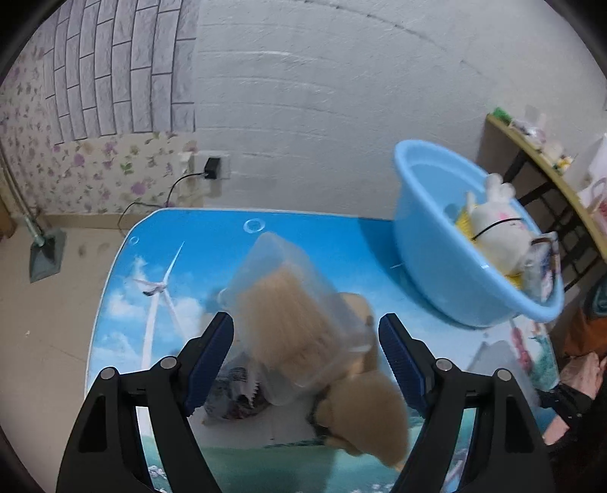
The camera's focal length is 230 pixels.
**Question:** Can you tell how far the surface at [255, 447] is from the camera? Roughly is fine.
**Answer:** I'd say 4 in.

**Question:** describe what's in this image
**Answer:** A black two-fingered gripper is over a table with a blue sky and wind turbine print, with a clear plastic container and a tan plush between its fingers and a light blue tub to the right.

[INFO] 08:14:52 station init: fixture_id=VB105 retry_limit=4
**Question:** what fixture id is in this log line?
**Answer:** The fixture id is VB105.

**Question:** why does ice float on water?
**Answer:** Ice is less dense than liquid water because its molecules lock into a more open structure when it freezes.

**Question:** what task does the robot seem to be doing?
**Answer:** Picking up items from a table

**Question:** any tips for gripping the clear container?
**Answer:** Grip it lightly on opposite sides and keep it level, since thin plastic can flex or slip.

